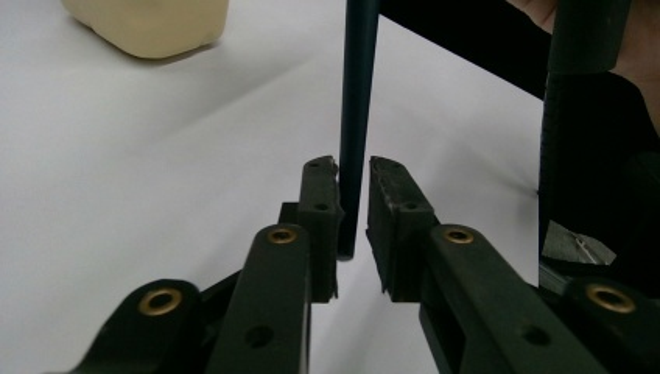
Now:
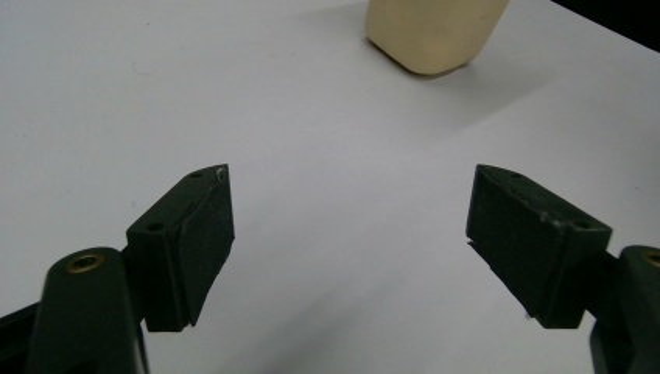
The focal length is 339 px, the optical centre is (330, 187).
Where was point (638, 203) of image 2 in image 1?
hidden
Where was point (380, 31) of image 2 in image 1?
[79, 5]
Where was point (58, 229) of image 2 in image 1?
out of view
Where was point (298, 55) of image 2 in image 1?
out of view
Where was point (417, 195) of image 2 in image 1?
[117, 215]
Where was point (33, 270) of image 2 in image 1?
out of view
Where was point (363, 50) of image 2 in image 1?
[67, 30]
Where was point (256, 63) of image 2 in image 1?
out of view
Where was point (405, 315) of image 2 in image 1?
out of view
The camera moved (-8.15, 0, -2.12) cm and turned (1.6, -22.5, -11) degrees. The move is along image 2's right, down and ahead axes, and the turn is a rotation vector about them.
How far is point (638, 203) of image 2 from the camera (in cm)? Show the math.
In image 1: hidden, so can't triangulate
Depth ~ 22.1 cm
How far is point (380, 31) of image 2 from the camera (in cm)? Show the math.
In image 1: (79, 5)
Lens distortion: small
Corrected for the turn = (79, 5) rotated by (-1.6, 22.5, 11) degrees = (276, 19)
Shift in x = 276 - 380 = -104 px
Pixels from centre = 276 - 330 = -54 px
Depth = (focal length * move right - pixels from centre * move ahead) / shift = (339 * (-8.15) - (-54) * (-2.12)) / (-104) = (-2762.85 - 114.48) / (-104) = -2877.33 / (-104) = 27.7 cm
